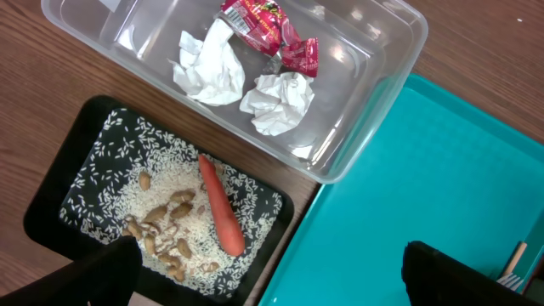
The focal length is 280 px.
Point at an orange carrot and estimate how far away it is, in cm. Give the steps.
Location: (229, 230)
Edges: (203, 155), (236, 255)
Size in pixels = sqrt((236 - 203)^2 + (255 - 155)^2) = 105 px
Actual size: about 12.6 cm
Depth = focal length * actual size / size in pixels = 280 * 12.6 / 105 = 33.6 cm
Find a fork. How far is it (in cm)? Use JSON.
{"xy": [511, 279], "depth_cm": 36.8}
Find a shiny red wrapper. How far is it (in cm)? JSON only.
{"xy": [256, 17], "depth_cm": 31.7}
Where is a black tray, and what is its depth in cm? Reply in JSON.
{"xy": [55, 235], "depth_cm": 34.4}
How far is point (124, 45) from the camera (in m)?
0.338
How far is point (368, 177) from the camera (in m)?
0.362
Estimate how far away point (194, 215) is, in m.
0.350
